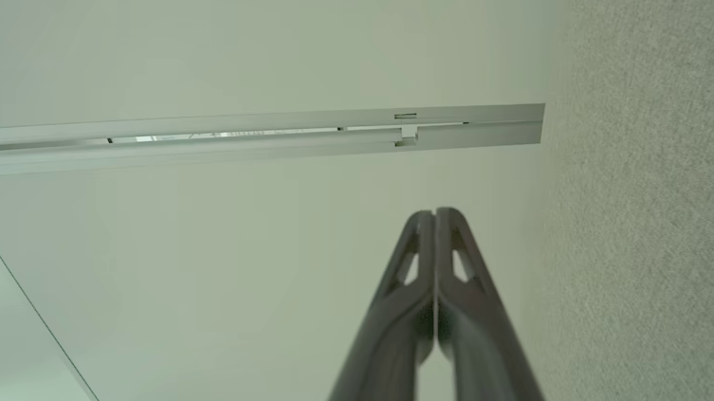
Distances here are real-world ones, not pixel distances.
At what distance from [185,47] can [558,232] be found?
21.84 inches

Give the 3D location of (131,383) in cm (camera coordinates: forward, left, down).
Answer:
(103.7, 46.0, 37.8)

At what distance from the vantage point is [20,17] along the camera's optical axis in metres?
0.669

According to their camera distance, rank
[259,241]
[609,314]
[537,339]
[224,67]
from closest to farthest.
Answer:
[609,314] < [537,339] < [224,67] < [259,241]

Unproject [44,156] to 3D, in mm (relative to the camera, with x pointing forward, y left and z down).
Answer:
(756, 464, -65)

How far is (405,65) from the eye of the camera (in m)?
0.689

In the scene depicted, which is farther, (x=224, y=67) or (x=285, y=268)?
(x=285, y=268)

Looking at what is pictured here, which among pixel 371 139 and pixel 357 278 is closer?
pixel 371 139

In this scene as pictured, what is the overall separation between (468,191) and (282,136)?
322mm

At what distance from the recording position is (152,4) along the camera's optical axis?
636 millimetres

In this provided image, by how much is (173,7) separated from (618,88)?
0.584 metres

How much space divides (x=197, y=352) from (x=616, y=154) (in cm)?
93.3

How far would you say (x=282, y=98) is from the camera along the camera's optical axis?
0.698m

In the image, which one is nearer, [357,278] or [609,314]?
[609,314]

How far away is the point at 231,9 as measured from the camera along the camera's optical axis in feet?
2.096

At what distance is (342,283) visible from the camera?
0.890 meters

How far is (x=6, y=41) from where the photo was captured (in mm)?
687

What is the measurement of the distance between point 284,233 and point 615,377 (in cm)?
63.1

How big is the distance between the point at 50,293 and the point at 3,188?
0.716 ft

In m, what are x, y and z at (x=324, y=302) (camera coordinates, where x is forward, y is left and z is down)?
(0.916, 0.057, 0.196)

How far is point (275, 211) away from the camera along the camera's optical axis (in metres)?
0.803

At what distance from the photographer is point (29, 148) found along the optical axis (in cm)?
75.3

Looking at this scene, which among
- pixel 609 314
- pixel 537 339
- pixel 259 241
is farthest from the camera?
pixel 259 241
